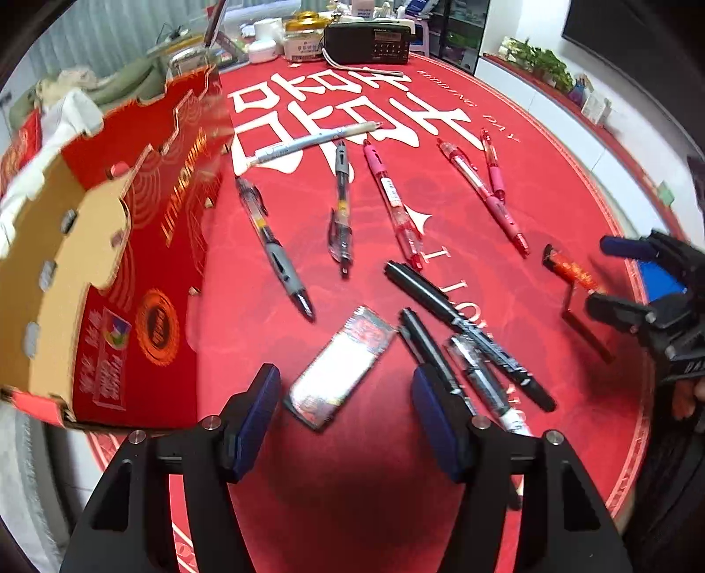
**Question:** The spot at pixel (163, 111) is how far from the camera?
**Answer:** 9.7 centimeters

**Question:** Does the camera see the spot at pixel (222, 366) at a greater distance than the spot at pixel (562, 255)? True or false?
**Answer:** false

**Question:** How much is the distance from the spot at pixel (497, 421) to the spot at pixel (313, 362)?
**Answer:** 10.6 centimeters

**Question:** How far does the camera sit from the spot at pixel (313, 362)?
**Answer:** 13.0 centimeters

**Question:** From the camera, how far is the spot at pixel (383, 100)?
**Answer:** 27.1 centimeters

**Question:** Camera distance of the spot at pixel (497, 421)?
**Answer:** 12.2 centimeters

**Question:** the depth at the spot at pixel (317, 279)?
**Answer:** 16.0 centimeters

